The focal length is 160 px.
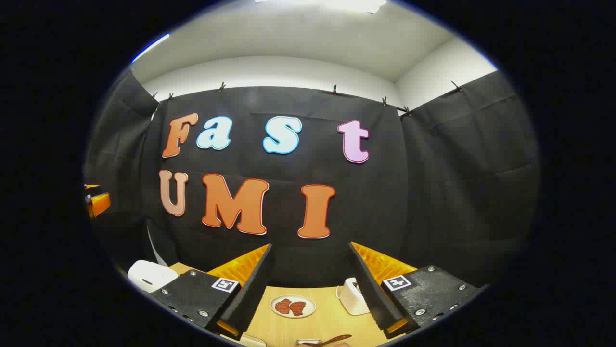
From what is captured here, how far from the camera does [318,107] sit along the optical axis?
31.61 inches

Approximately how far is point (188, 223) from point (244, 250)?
35.6 cm

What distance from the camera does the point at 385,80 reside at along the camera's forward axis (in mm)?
1355

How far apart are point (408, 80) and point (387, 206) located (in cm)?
169.9

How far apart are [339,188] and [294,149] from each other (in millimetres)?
300

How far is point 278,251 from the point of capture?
2.066 feet

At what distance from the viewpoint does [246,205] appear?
649 millimetres

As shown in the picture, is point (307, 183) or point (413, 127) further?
point (413, 127)

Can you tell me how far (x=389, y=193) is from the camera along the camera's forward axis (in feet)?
2.480

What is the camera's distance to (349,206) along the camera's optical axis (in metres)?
0.705

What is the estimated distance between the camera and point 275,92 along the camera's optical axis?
0.782 m

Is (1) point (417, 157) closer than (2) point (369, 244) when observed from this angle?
No

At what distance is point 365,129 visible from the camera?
0.821 m

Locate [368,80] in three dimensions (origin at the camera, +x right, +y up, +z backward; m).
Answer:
(0.648, 1.201, -1.284)

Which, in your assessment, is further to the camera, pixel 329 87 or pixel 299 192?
pixel 329 87

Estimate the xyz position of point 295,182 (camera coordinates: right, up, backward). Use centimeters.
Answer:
(-6.0, -2.9, -69.5)

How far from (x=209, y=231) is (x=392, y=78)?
8.014 feet

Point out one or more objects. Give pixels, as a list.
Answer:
- brown wooden utensil (337,339)
- table (332,317)
- rice cooker (150,275)
- white container (353,296)
